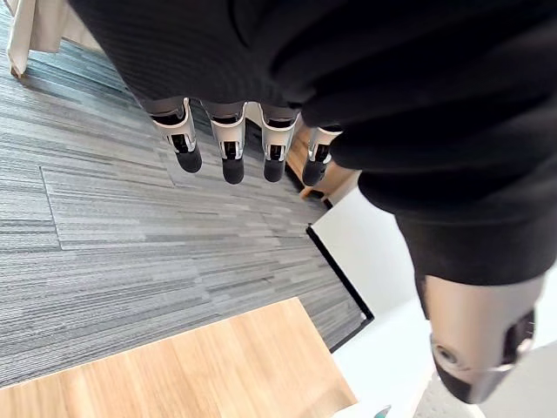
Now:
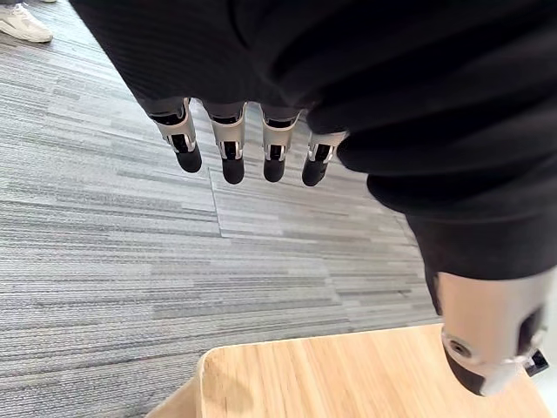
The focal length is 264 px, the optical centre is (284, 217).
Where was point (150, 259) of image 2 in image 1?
out of view
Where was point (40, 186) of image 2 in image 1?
out of view
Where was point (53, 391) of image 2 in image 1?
out of view
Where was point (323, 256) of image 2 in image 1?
[193, 257]
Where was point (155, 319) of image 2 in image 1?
out of view
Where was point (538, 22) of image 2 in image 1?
on the gripper
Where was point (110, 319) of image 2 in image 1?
out of view
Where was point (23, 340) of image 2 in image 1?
out of view
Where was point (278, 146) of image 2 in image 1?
on the gripper
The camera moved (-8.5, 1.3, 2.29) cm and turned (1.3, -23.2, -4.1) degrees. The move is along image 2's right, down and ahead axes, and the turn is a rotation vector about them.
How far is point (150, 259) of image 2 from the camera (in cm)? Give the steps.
Same point in image 1: out of view, so can't triangulate
Depth by eye ≈ 71.8 cm
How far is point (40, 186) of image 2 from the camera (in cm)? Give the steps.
Same point in image 1: out of view, so can't triangulate
Depth by eye ≈ 70.4 cm
